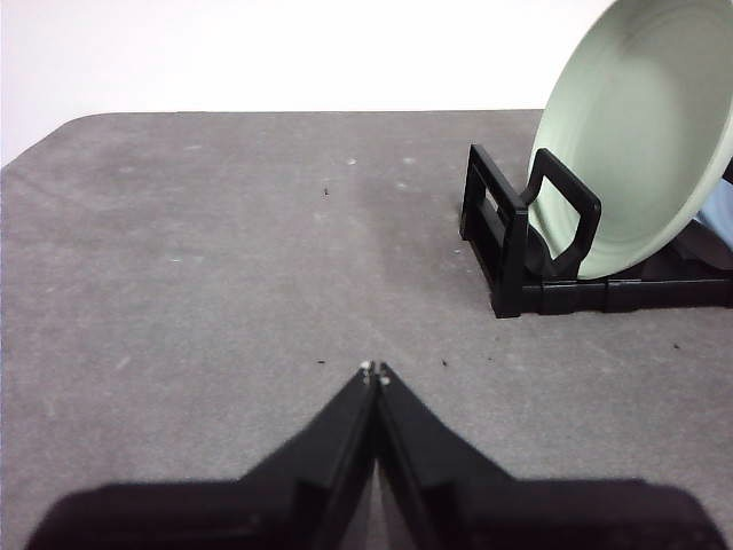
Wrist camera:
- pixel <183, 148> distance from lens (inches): 23
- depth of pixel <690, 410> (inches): 11
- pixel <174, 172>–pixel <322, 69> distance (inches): 11
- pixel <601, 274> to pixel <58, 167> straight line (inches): 20
